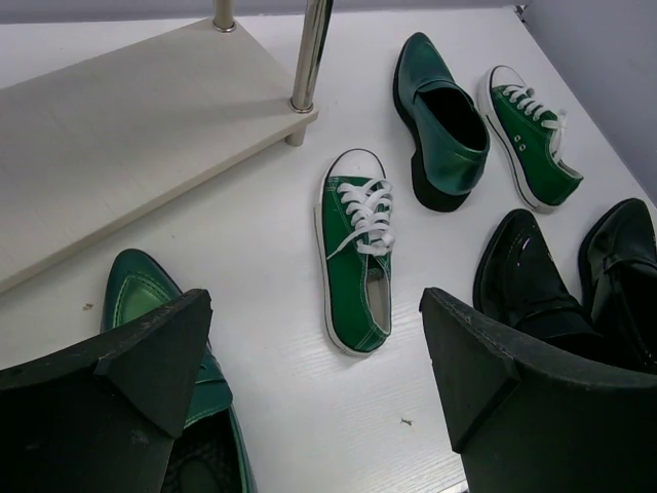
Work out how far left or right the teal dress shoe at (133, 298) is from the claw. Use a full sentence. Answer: The sideways correction needed to align the end effector with the teal dress shoe at (133, 298) is 17.4 cm left.
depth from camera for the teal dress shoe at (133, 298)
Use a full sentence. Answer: The photo places the teal dress shoe at (133, 298) at a depth of 36.5 cm.
